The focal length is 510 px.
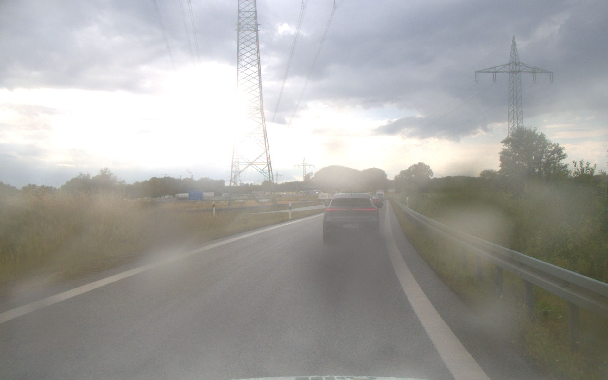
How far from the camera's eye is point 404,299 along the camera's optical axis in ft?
24.4

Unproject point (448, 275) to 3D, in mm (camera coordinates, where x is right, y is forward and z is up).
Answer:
(2655, 9698, -1600)

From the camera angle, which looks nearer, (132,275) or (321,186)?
(132,275)

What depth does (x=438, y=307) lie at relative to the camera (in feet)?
22.8

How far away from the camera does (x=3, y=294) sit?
7551mm

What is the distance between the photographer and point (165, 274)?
9402 mm

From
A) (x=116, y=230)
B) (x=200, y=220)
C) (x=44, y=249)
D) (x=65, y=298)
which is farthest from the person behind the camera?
(x=200, y=220)

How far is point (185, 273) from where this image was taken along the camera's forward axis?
9.44 meters

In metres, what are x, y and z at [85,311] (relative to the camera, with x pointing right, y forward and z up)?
(-2.80, 6.41, -1.49)

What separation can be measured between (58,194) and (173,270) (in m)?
10.6

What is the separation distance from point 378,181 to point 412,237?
3474mm

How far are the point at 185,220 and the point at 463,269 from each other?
18875mm

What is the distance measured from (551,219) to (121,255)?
37.7 feet

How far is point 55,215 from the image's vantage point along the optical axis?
17.3 metres

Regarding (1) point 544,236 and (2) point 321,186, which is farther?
(2) point 321,186

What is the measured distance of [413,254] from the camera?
12801 millimetres

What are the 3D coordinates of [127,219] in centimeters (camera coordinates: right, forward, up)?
(-716, 2013, -124)

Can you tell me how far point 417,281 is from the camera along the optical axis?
29.5 ft

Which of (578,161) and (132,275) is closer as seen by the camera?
(132,275)

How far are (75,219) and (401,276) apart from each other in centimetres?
1173

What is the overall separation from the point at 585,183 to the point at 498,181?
10033 millimetres

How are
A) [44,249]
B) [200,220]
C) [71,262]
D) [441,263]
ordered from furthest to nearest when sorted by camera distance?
[200,220]
[44,249]
[71,262]
[441,263]

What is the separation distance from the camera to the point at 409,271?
998 centimetres
